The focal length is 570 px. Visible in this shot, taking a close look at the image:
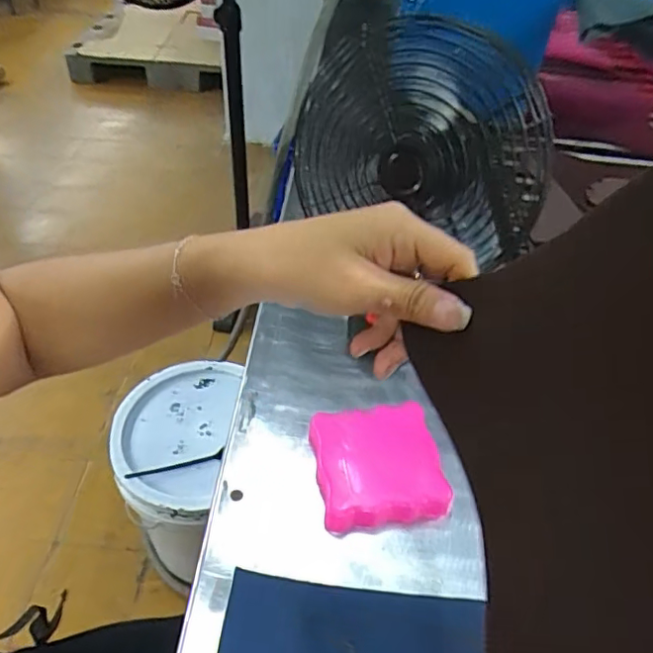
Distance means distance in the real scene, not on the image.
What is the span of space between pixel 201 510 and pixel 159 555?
33.5 centimetres

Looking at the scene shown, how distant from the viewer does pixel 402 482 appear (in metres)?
0.467

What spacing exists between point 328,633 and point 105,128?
8.355ft

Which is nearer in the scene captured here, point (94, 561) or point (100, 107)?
point (94, 561)

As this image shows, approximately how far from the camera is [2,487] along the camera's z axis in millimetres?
1263

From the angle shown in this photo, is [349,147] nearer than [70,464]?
Yes

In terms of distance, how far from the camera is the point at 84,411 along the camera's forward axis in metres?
1.384

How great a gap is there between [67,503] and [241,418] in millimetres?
916

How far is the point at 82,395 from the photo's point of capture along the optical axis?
141.0 centimetres

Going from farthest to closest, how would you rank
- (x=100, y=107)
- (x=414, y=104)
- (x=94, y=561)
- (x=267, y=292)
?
(x=100, y=107)
(x=94, y=561)
(x=414, y=104)
(x=267, y=292)

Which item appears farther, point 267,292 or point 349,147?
point 349,147

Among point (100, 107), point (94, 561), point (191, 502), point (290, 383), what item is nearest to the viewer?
point (290, 383)

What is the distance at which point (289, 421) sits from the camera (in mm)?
528

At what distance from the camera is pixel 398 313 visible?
28.0 cm

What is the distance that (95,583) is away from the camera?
1129mm

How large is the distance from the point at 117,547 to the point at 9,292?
3.116 feet

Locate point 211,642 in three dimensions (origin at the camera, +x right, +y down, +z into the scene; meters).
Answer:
(-0.104, 0.285, 0.514)

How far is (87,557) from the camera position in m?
1.155

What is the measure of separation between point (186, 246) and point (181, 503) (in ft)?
2.167

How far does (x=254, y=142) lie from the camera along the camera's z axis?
236.6 cm

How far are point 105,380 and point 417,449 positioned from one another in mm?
1159

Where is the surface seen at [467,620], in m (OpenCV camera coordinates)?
(0.097, 0.203, 0.393)

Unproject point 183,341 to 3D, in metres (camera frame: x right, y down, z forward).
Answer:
(-0.393, 0.042, 1.572)
